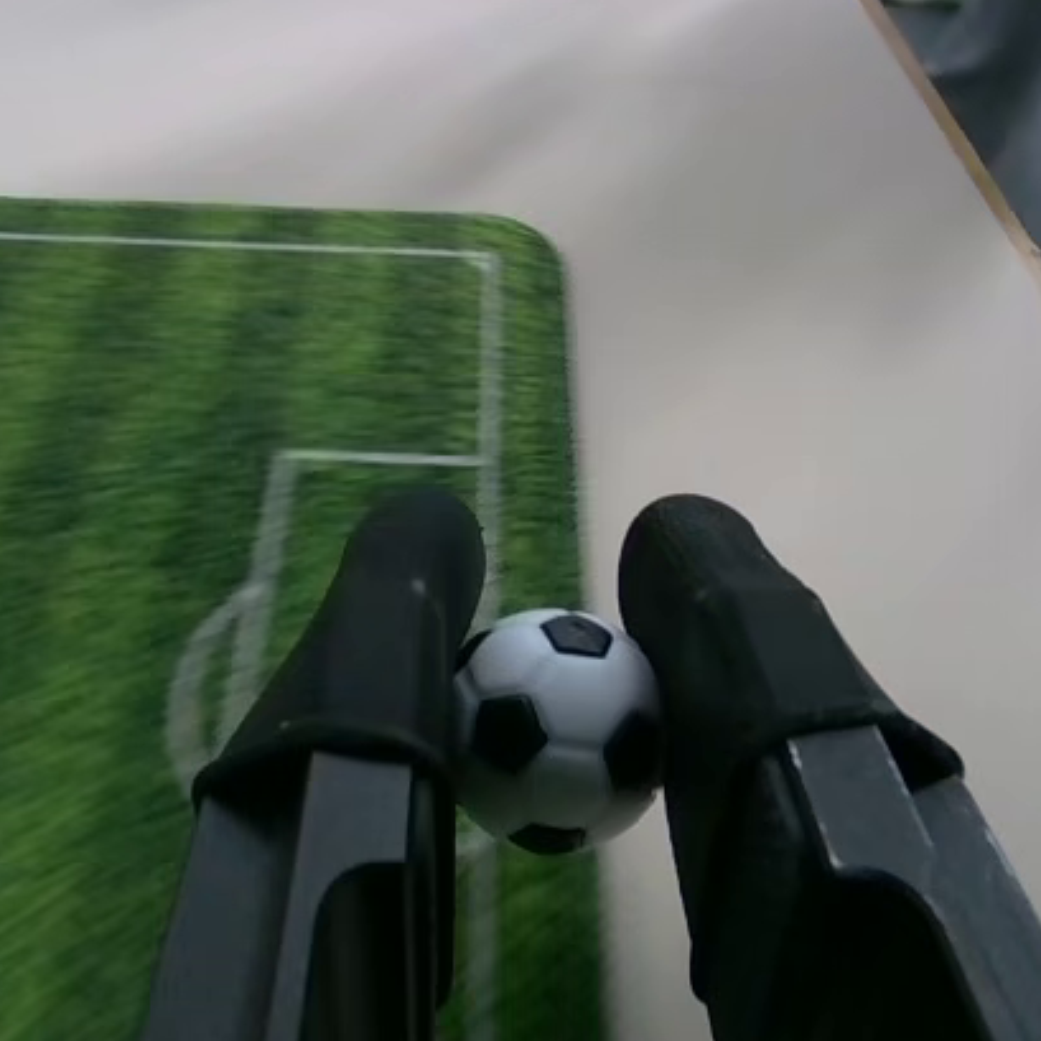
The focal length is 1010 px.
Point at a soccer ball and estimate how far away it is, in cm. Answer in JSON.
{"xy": [558, 769], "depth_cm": 8.1}
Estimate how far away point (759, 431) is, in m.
0.155
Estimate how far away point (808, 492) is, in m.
0.147
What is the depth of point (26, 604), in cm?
13.4
